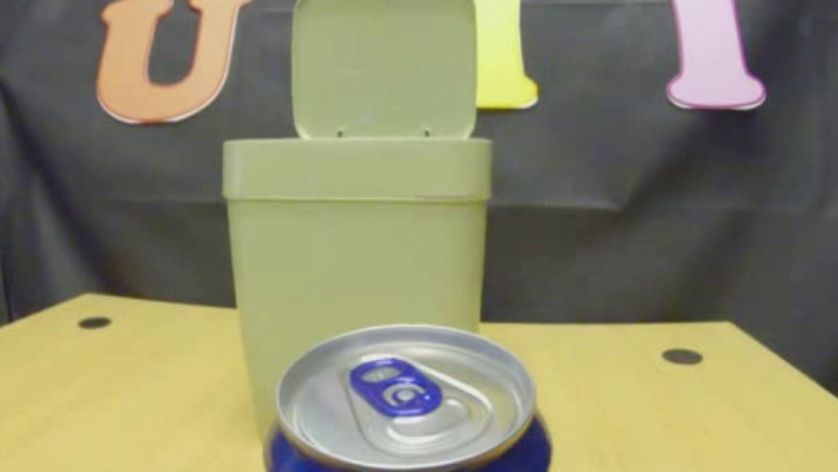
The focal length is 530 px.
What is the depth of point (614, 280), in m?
0.802
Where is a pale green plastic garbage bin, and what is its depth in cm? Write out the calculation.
Pixel: (358, 200)
Opposite edges: (230, 216), (489, 187)
Size in the image = sqrt((489 - 230)^2 + (216 - 187)^2) = 261 px
Actual size ≈ 18.7 cm
Distance from the camera = focal length * actual size / size in the image = 530 * 18.7 / 261 = 38.0 cm
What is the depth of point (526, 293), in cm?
82.9
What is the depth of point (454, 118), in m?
0.523
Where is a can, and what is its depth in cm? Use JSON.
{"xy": [410, 437], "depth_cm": 10.2}
